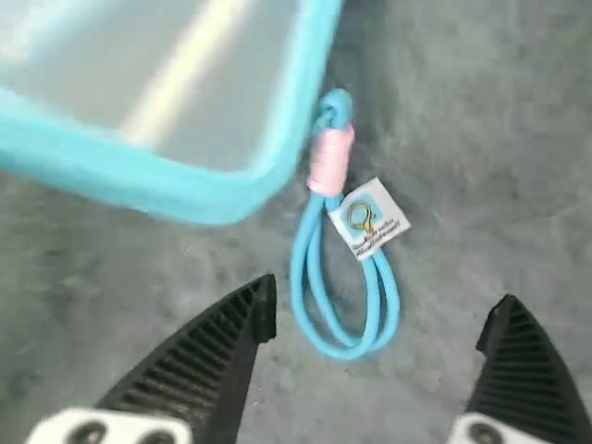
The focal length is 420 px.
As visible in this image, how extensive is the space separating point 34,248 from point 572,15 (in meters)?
0.270

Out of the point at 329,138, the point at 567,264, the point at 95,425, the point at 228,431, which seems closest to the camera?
the point at 95,425

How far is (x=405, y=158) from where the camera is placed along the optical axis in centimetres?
19.4

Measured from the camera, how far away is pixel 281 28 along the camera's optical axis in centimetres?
18.3

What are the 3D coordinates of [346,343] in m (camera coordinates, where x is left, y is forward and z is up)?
(-0.021, 0.208, -0.060)

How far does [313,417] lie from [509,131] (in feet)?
0.562

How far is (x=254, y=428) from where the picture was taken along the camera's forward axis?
0.724ft

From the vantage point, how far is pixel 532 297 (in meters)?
0.207

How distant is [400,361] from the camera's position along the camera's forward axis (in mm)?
213

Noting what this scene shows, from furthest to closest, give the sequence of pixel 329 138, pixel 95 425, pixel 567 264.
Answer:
pixel 567 264 → pixel 329 138 → pixel 95 425

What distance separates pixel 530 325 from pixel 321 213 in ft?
0.352

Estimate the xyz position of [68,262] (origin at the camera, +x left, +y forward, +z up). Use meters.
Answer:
(0.114, 0.203, -0.019)

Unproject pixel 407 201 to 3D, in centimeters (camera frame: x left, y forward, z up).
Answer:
(-4.9, 19.8, 1.0)

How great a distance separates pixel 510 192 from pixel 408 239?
52 millimetres

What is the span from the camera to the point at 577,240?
201mm

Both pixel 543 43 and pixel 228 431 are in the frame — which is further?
pixel 543 43

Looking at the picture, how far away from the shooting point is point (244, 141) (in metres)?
0.185

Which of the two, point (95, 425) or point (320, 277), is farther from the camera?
point (320, 277)

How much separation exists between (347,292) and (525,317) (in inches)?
4.13

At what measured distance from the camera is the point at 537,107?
190mm

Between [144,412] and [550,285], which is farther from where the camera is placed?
[550,285]

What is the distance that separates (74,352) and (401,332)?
0.166 metres

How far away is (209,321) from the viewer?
4.16 inches
